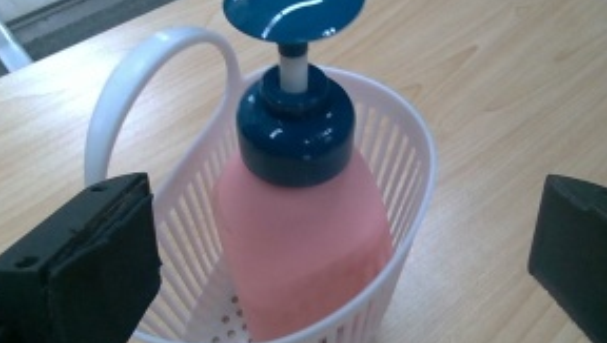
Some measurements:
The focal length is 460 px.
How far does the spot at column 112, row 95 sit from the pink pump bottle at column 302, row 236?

2.9 inches.

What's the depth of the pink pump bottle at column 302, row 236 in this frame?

6.0 inches.

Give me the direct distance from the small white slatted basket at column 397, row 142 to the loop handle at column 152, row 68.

4.5 inches.

